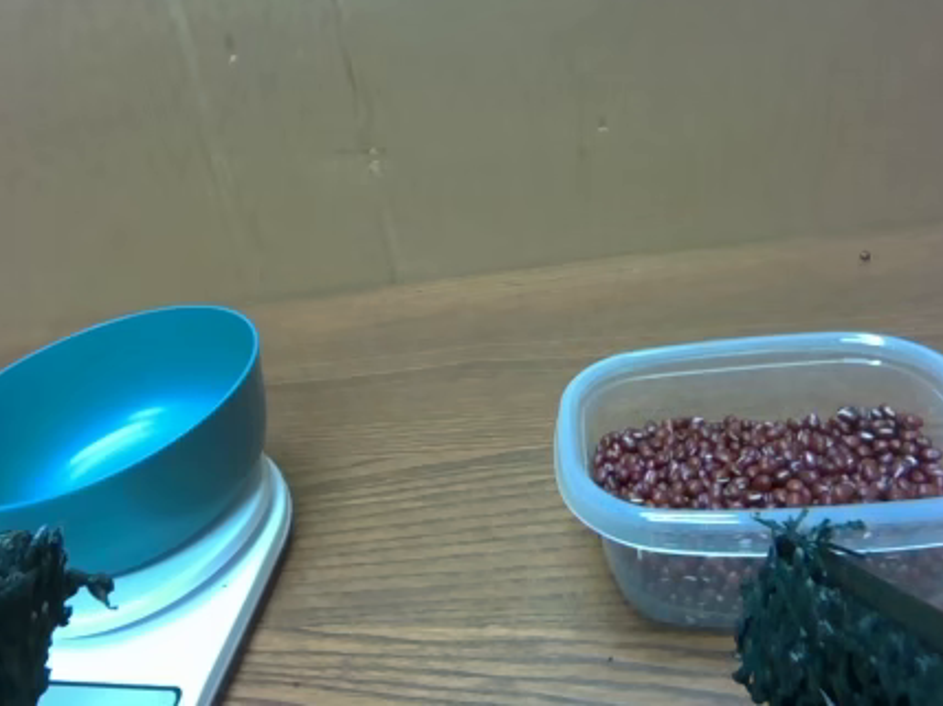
Input: Say the blue bowl at x=102, y=443 is blown rightward. Does it drift toward the middle or the edge of the image?
Output: the middle
Input: If the white scale at x=146, y=652 were dragged vertically to the bottom of the photo, would the bottom-right quarter contain it?
Output: no
Input: To slide the blue bowl at x=102, y=443 toward the centre of the photo, which side of it should I push, right or left?
Output: left
